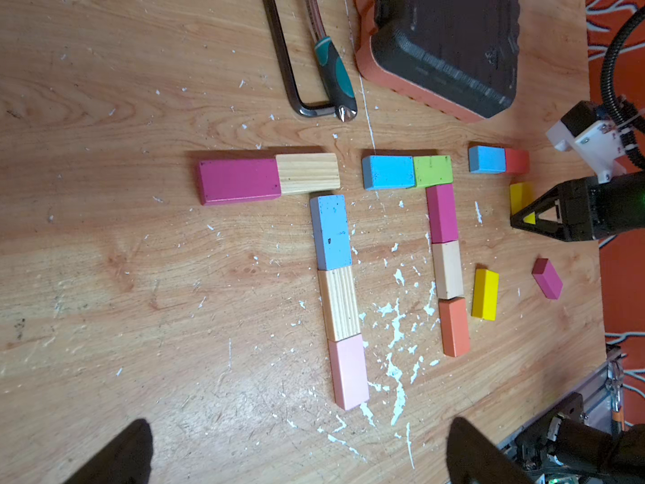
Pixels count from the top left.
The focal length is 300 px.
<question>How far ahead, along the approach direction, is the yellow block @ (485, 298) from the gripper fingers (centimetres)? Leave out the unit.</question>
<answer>25.3</answer>
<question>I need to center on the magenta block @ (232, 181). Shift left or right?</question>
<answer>left</answer>
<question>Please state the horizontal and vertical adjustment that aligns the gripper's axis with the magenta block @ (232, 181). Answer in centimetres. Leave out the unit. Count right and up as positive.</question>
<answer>[-4.8, 3.7]</answer>
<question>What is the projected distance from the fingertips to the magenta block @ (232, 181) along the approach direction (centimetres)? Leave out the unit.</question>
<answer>16.2</answer>
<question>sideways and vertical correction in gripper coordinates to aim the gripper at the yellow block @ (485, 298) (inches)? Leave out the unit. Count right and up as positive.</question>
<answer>[9.1, -4.7]</answer>
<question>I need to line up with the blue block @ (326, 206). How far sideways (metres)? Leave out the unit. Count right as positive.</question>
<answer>0.024</answer>
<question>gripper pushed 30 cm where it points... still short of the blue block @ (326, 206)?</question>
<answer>no</answer>
